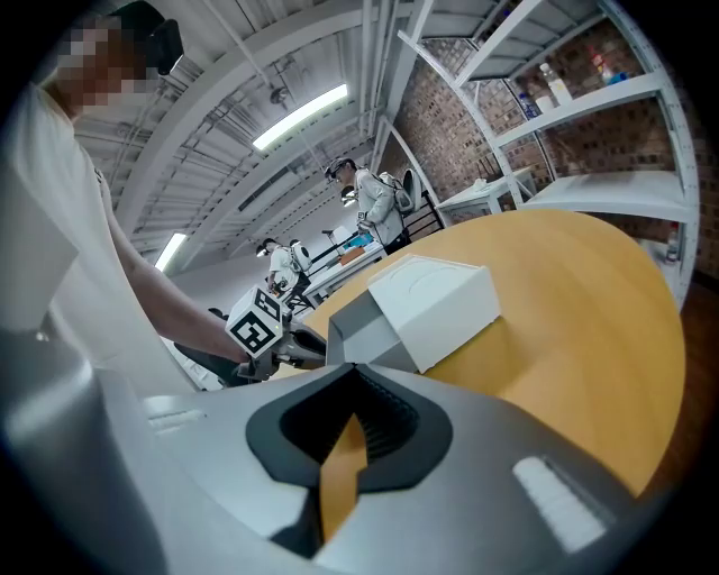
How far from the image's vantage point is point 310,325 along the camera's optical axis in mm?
607

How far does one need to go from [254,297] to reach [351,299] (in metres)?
0.415

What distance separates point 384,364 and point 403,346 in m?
0.032

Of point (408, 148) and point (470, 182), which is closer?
point (470, 182)

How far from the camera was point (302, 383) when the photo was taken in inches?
3.01

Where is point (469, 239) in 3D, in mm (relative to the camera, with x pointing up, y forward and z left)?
(138, 468, -347)

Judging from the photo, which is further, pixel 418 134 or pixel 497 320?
pixel 418 134

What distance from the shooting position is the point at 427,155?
2155mm

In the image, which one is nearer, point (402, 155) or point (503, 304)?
point (503, 304)

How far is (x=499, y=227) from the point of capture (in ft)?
1.340

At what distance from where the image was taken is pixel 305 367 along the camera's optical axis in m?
0.268

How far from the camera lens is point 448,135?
1.531 m

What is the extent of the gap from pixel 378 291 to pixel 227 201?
362.6 centimetres

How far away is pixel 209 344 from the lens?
22.2 cm

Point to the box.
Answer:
(433,302)

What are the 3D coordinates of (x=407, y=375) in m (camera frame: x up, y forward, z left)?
(-0.052, 0.087, -0.028)

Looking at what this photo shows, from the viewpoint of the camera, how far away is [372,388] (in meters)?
0.083

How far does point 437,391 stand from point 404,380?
18mm
